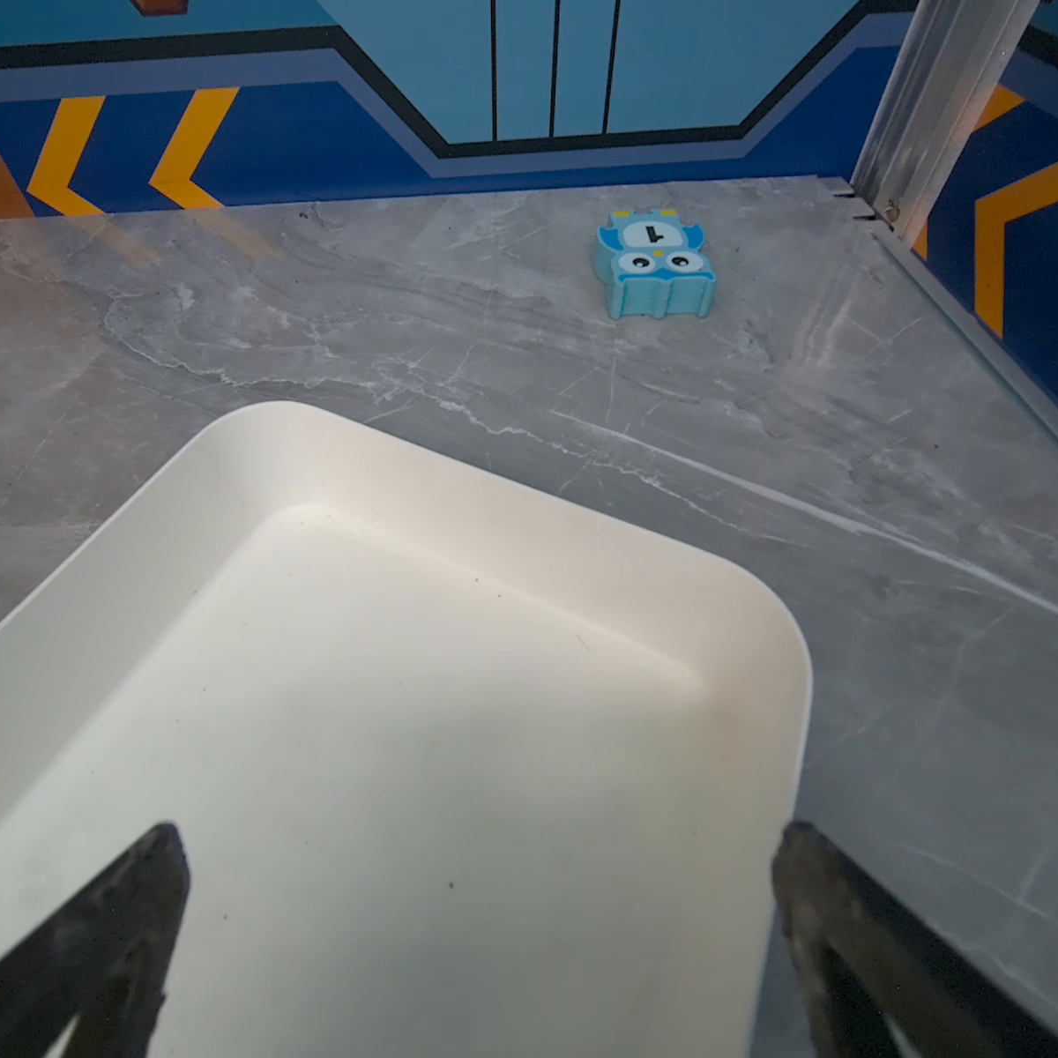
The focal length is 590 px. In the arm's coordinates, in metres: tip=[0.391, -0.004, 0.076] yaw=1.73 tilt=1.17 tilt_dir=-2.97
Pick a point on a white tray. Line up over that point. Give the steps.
White tray: pixel (454, 711)
Going straight down, the gripper lands at: (492, 925)
Gap right in the picture ~ -0.012 m
Gap up in the picture ~ 0.051 m
Picture right, in the arm's axes = (cos(yaw), sin(yaw)) = (cos(1.73), sin(1.73)) = (-0.159, 0.987)
Picture up, in the arm's axes = (-sin(yaw), cos(yaw)) = (-0.987, -0.159)
Move = gap right * picture right + gap up * picture up = -0.012 * (-0.159, 0.987) + 0.051 * (-0.987, -0.159) = (-0.048, -0.020) m
Target = tip + move = (0.391, -0.004) + (-0.048, -0.020) = (0.343, -0.024) m
Length of the move = sqrt((-0.048)**2 + (-0.020)**2) = 0.052 m
Lined up before moving (within 0.02 m)? 0.052 >= 0.02, so no
